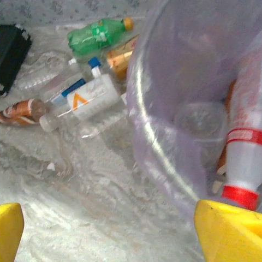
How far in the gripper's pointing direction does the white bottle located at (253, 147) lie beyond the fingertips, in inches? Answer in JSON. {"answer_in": 4.1}
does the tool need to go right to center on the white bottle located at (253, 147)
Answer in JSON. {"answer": true}
